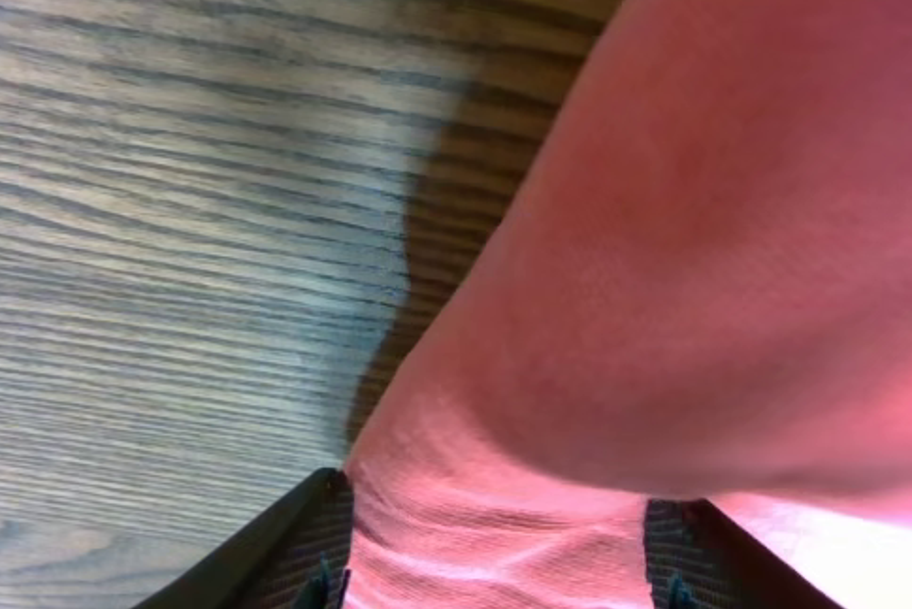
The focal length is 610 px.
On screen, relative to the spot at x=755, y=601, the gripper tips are higher.
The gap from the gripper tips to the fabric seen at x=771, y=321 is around 1.9in.
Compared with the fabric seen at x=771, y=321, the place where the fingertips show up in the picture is lower.
